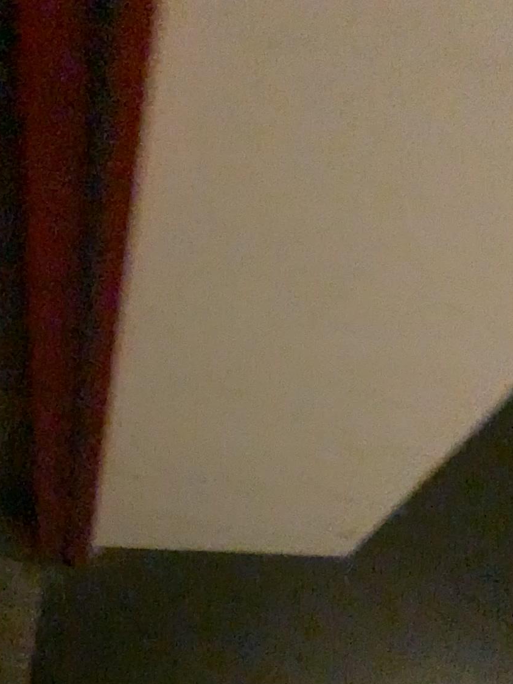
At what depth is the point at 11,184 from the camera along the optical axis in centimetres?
61

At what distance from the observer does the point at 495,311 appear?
25.3 inches

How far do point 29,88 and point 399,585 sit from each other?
83cm

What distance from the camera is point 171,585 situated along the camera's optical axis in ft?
3.62

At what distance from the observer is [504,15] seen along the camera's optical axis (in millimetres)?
429

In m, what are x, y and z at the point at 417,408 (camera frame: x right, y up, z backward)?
(0.13, -0.05, -0.78)

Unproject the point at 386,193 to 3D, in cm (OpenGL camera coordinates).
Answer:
(7, 8, -54)

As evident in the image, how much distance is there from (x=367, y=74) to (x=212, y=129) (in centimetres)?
8

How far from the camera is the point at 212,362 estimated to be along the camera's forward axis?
0.70m

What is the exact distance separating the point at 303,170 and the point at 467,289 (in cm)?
16

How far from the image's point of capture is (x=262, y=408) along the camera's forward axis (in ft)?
2.55

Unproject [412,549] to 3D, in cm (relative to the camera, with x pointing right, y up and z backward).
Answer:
(19, -25, -118)

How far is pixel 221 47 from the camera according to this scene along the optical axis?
44cm

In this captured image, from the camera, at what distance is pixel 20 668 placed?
40.6 inches

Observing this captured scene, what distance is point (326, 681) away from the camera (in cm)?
109
